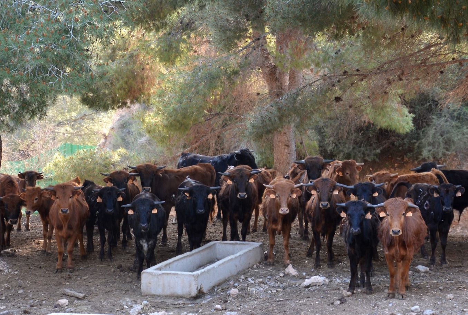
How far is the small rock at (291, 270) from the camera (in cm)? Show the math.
Endpoints: (284, 272), (298, 272)
Actual size ≈ 23.1 cm
Apparent size = 298 − 284 = 14 px
Focal length ≈ 540 px
Distance from the camera = focal length × actual size / apparent size = 540 × 23.1 / 14 = 891.0 cm
